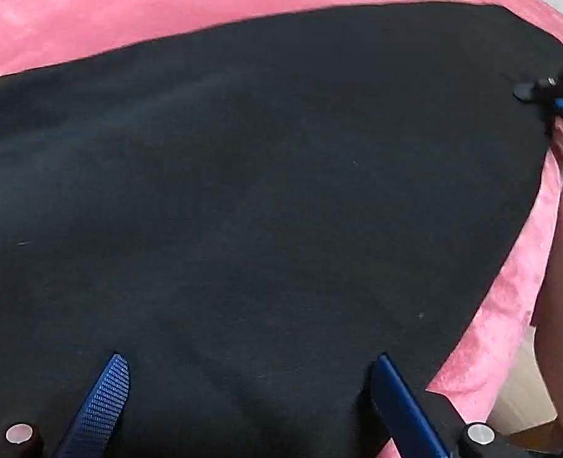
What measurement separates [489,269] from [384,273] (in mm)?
56

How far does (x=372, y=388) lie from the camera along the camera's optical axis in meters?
0.110

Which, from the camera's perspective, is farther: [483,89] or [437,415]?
[483,89]

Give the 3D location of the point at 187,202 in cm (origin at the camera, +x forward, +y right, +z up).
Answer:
(13.6, -3.4, 1.0)

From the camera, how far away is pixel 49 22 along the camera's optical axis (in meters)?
0.250

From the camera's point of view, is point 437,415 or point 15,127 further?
point 15,127

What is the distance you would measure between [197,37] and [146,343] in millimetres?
171

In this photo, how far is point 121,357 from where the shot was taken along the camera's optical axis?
102 millimetres

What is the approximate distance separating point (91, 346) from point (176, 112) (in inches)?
4.09

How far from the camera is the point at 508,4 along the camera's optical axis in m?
0.504

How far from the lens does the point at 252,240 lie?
132mm

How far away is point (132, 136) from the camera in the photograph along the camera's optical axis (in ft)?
0.493

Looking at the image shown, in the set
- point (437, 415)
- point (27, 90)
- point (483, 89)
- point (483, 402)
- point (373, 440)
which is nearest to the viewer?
point (437, 415)

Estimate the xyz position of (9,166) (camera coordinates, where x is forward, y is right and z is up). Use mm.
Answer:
(135, -117, 29)

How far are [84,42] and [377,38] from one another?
209 mm

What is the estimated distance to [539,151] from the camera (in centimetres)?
21.4

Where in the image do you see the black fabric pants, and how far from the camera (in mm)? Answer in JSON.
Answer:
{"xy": [190, 192], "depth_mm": 138}

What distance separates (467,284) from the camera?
0.140m
